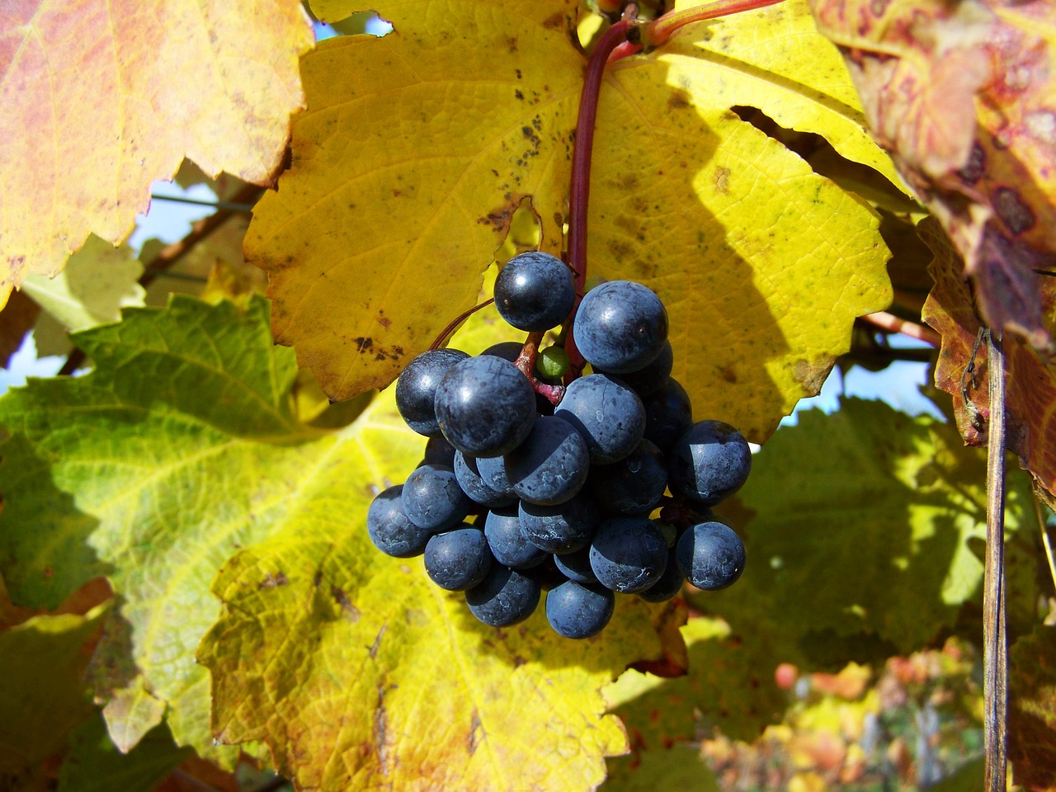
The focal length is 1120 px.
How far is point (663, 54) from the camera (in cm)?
19.2
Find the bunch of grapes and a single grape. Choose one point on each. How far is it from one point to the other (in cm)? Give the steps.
Bunch of grapes: pixel (563, 464), depth ≈ 15.2 cm
Single grape: pixel (485, 406), depth ≈ 14.8 cm
Difference in the image plane ≈ 1.3 cm
Depth difference = 15.2 - 14.8 = 0.4 cm
Distance = sqrt(difference in the image plane^2 + depth difference^2) = sqrt(1.3^2 + 0.4^2) = 1.4 cm
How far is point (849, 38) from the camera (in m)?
0.142
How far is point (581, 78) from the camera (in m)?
0.192
